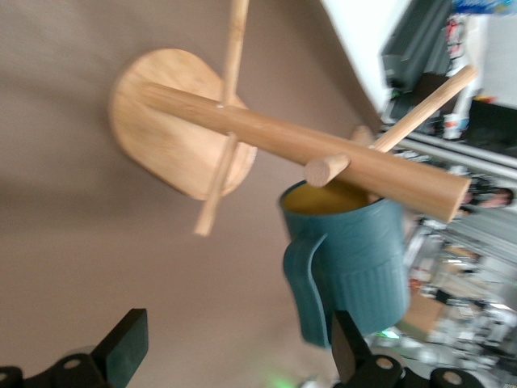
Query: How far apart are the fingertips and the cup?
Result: approx. 2.7 inches
